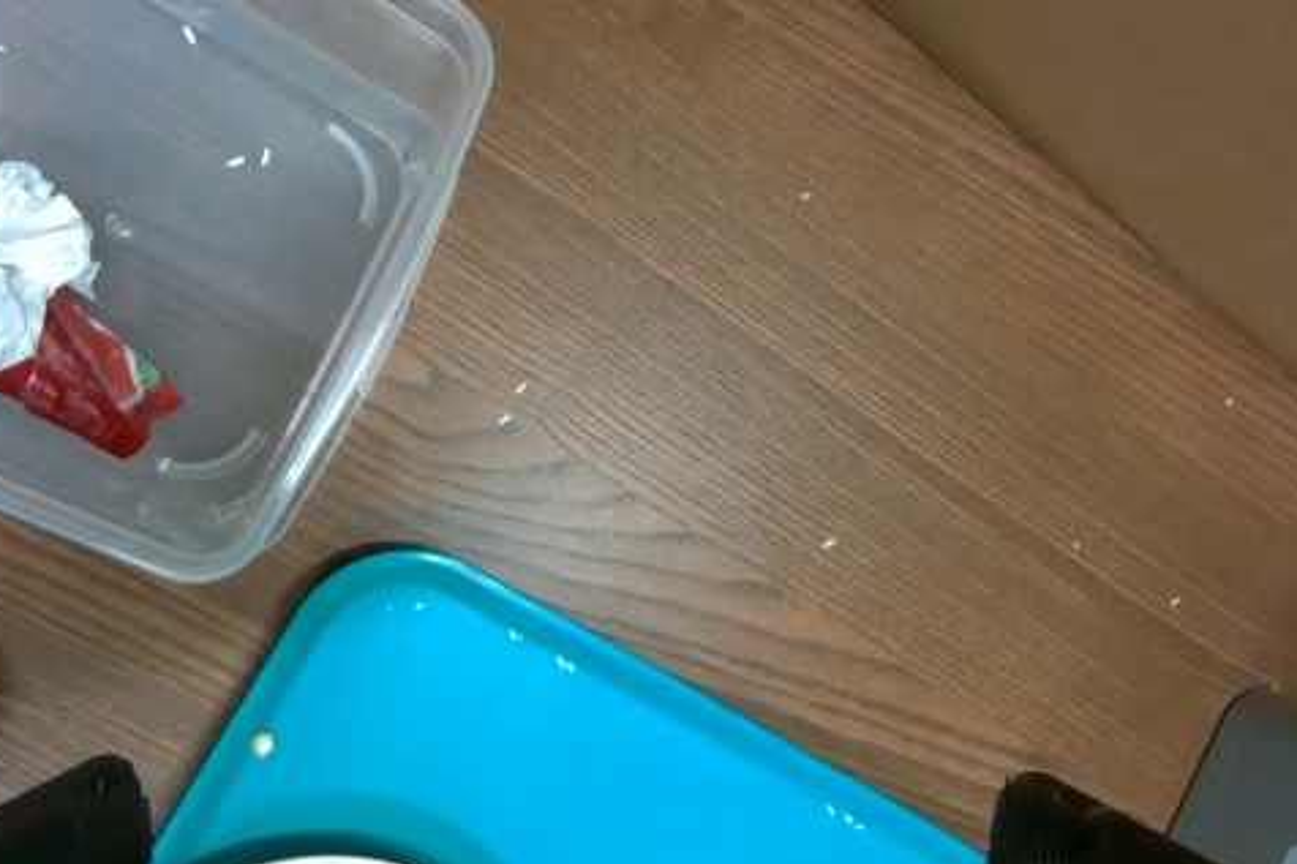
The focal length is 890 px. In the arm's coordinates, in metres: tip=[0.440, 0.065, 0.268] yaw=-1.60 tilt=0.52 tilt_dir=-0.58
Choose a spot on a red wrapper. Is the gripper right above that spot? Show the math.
Red wrapper: pixel (88, 385)
Going straight down, the gripper lands at: (374, 565)
Gap right in the picture: about -0.097 m
Gap up in the picture: about 0.065 m
Picture right, in the arm's axes = (cos(yaw), sin(yaw)) = (cos(-1.60), sin(-1.60)) = (-0.029, -1.000)
Picture up, in the arm's axes = (-sin(yaw), cos(yaw)) = (1.000, -0.029)
Move = gap right * picture right + gap up * picture up = -0.097 * (-0.029, -1.000) + 0.065 * (1.000, -0.029) = (0.068, 0.095) m
New position = tip + move = (0.440, 0.065) + (0.068, 0.095) = (0.508, 0.160) m
Length of the move = sqrt(0.068^2 + 0.095^2) = 0.117 m
Lined up (within 0.02 m)? 0.117 >= 0.02, so no
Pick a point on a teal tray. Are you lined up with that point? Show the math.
Teal tray: pixel (494, 759)
Going straight down, the gripper lands at: (374, 565)
Gap right in the picture: about 0.050 m
Gap up in the picture: about -0.083 m
Picture right, in the arm's axes = (cos(yaw), sin(yaw)) = (cos(-1.60), sin(-1.60)) = (-0.029, -1.000)
Picture up, in the arm's axes = (-sin(yaw), cos(yaw)) = (1.000, -0.029)
Move = gap right * picture right + gap up * picture up = 0.050 * (-0.029, -1.000) + (-0.083) * (1.000, -0.029) = (-0.084, -0.048) m
New position = tip + move = (0.440, 0.065) + (-0.084, -0.048) = (0.356, 0.017) m
Length of the move = sqrt((-0.084)^2 + (-0.048)^2) = 0.097 m
Lined up (within 0.02 m)? 0.097 >= 0.02, so no
